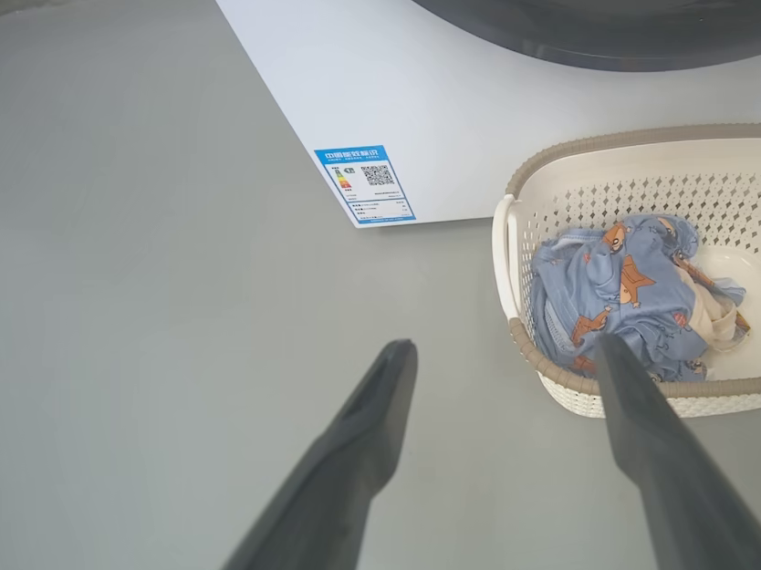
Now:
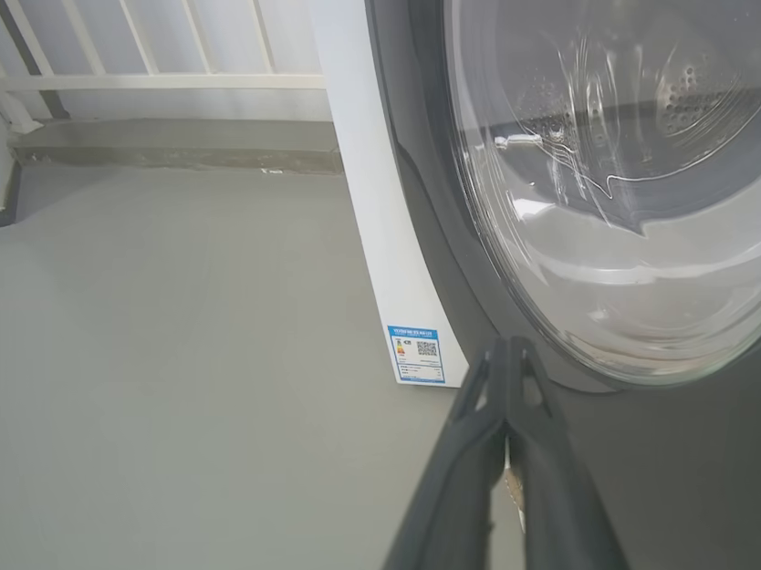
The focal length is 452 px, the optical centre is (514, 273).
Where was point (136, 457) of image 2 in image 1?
[65, 363]
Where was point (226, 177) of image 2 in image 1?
[95, 6]
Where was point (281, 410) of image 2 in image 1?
[222, 281]
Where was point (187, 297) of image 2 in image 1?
[79, 165]
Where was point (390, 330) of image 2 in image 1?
[320, 157]
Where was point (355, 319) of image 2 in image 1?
[290, 156]
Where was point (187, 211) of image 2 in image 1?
[56, 59]
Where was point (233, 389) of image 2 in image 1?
[159, 266]
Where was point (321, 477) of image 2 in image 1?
[287, 350]
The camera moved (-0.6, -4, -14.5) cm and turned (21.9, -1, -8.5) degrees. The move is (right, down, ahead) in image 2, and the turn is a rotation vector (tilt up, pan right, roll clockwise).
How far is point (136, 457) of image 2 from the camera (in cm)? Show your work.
Same point in image 1: (65, 363)
Lens distortion: too large to triangulate
Depth: about 55.3 cm
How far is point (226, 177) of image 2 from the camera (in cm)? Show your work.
Same point in image 1: (95, 6)
Lens distortion: too large to triangulate
Depth: about 122.5 cm
